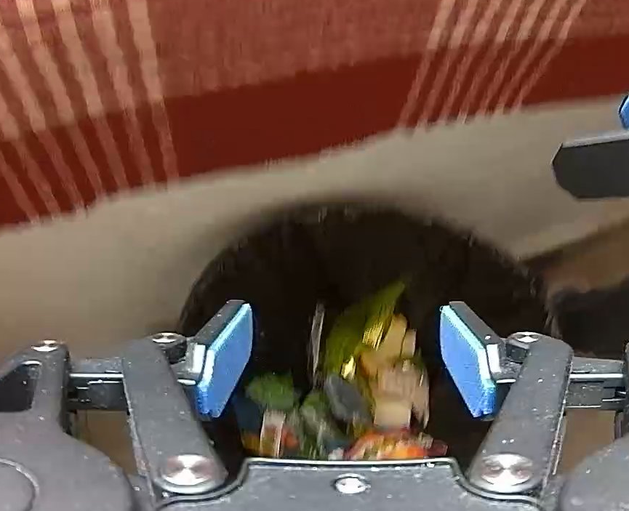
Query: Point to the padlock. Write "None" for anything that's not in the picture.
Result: None
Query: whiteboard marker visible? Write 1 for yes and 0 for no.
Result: 0
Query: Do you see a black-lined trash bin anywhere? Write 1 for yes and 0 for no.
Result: 1
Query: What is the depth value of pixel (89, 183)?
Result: Around 25.7 cm.
